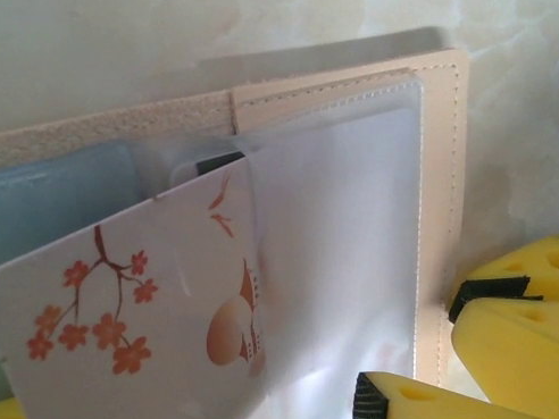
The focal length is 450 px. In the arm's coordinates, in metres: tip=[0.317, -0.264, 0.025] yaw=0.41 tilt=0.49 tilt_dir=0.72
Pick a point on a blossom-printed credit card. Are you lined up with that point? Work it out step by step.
Blossom-printed credit card: at (124, 326)
Where the gripper would land: (245, 391)
Offset right in the picture ≈ -0.026 m
Offset up in the picture ≈ 0.029 m
Picture right, in the arm's axes = (cos(yaw), sin(yaw)) = (cos(0.41), sin(0.41)) = (0.917, 0.399)
Picture up, in the arm's axes = (-sin(yaw), cos(yaw)) = (-0.399, 0.917)
Move = offset right × picture right + offset up × picture up = -0.026 × (0.917, 0.399) + 0.029 × (-0.399, 0.917) = (-0.035, 0.016) m
New position = tip + move = (0.317, -0.264) + (-0.035, 0.016) = (0.282, -0.248) m
Length of the move = √((-0.035)² + 0.016²) = 0.038 m
Lined up (within 0.02 m)? 0.038 ≥ 0.02, so no
